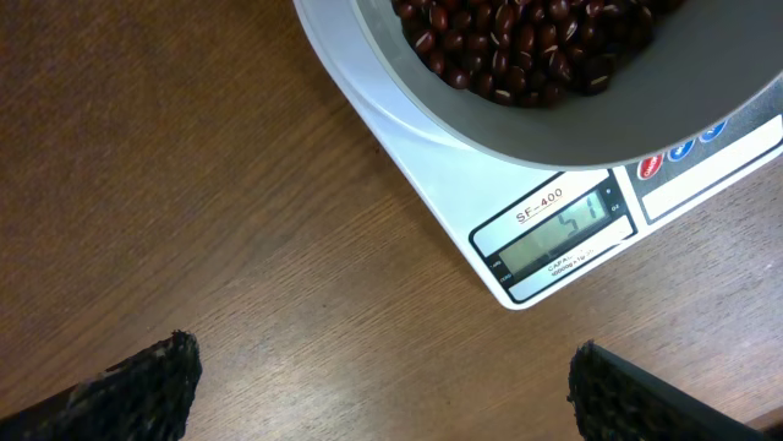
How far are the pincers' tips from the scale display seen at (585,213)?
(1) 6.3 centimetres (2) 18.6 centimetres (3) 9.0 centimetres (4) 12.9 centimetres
(4)
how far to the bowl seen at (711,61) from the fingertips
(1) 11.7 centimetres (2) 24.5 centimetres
(1)
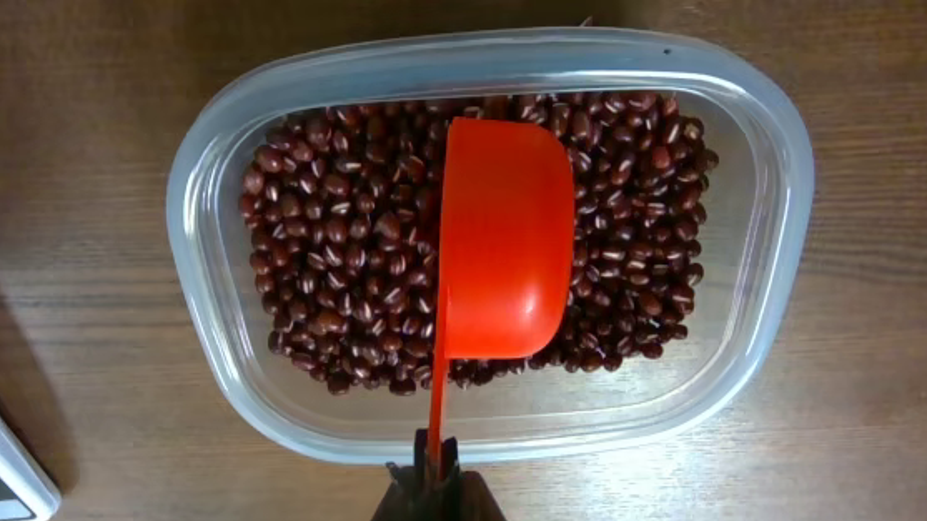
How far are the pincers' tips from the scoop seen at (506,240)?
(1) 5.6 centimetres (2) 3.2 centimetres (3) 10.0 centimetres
(1)
